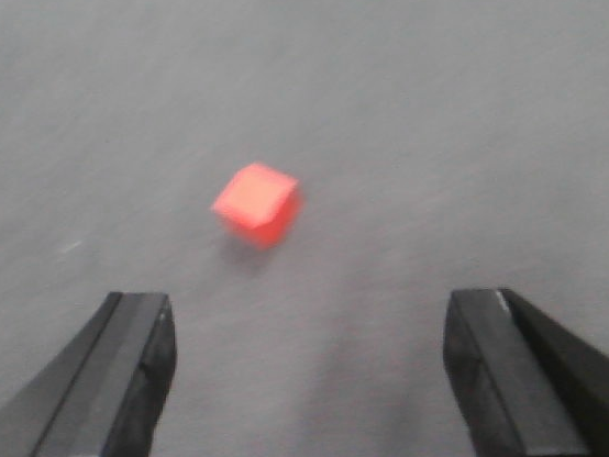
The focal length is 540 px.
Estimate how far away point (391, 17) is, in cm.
46.3
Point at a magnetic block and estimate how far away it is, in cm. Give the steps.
Position in the image: (257, 205)
Edge pixels: (228, 185), (291, 222)
Span in the image = √((291 - 228)² + (222 - 185)²) = 73 px
Actual span ≈ 5.0 cm
Depth = focal length × actual span / span in the image = 540 × 5.0 / 73 = 37.0 cm
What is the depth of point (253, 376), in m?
0.32
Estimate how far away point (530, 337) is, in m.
0.10
